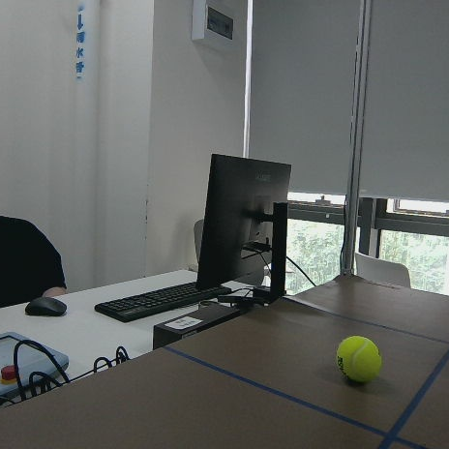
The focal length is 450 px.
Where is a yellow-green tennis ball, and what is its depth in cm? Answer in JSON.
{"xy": [359, 361], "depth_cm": 67.6}
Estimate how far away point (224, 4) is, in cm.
282.4
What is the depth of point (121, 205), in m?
2.52
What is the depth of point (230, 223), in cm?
112.8
